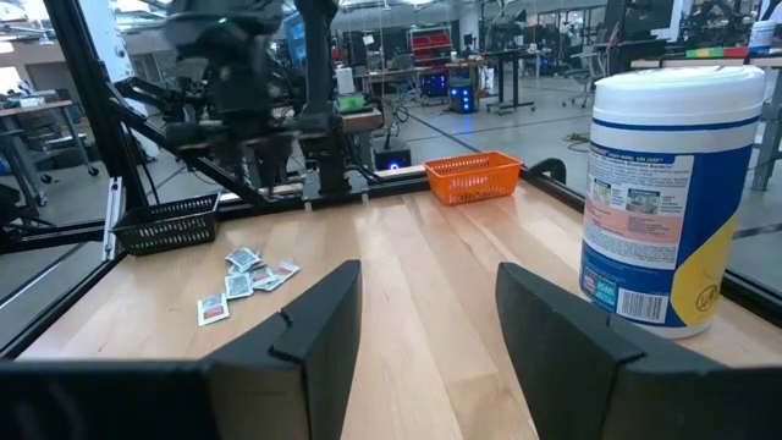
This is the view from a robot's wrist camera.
Is the small packet at 213,304 inside 69 centimetres of the manipulator's finger tips?
[A] Yes [B] No
[A]
